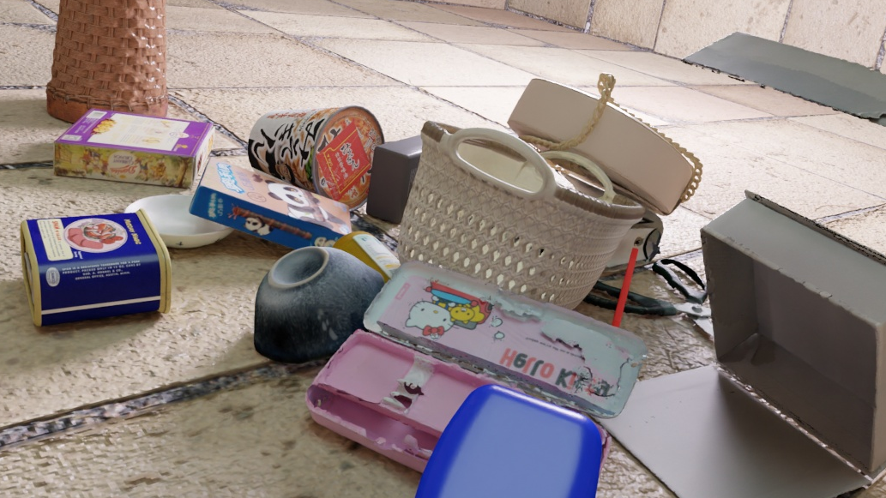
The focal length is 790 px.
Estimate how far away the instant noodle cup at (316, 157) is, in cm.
92.0
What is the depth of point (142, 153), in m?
0.91
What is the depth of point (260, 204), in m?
0.77
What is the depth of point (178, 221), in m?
0.75
